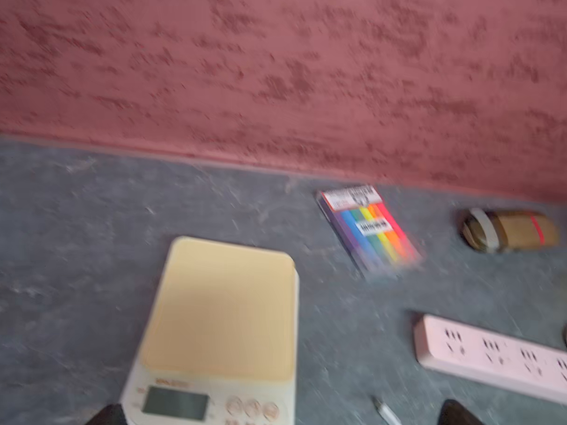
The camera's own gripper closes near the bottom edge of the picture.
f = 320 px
How much do the fingers need to go left or right to get in line with the pink power strip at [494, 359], in m? Answer: right by 0.218
Please estimate how far the pink power strip lies ahead of the gripper tips along its pointing axis. Answer in m. Answer: 0.172
